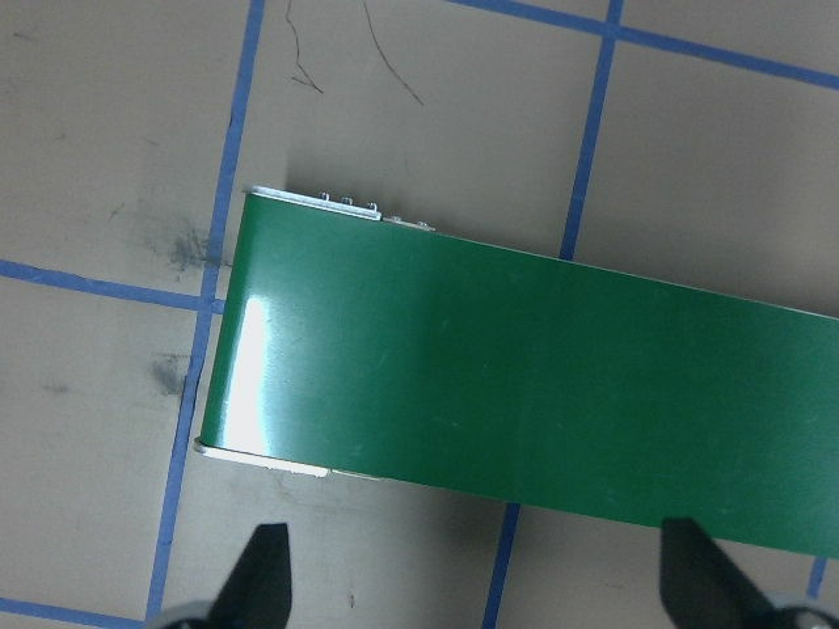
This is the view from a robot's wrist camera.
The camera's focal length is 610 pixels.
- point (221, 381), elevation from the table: 0.07 m
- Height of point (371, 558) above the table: 0.00 m
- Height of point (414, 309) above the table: 0.07 m
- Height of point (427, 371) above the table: 0.07 m
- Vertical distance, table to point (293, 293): 0.07 m
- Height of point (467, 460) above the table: 0.07 m
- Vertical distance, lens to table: 0.43 m
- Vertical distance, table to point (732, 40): 0.00 m
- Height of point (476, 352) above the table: 0.07 m
